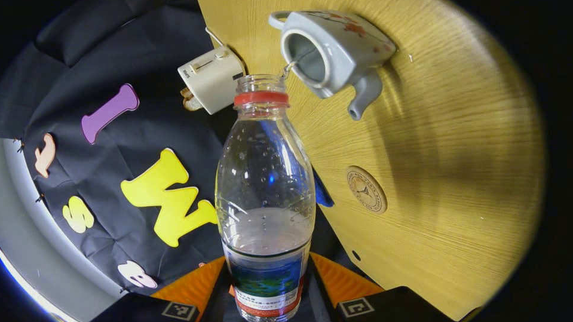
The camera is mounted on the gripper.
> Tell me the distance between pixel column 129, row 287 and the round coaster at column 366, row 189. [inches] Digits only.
48.5
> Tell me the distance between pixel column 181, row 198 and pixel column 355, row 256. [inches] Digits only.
27.9
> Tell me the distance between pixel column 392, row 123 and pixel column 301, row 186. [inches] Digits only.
6.3
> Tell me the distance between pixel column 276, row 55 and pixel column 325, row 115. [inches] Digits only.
5.8
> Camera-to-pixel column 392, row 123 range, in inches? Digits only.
7.4
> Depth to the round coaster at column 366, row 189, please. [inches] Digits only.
13.0
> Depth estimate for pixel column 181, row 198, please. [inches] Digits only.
22.4
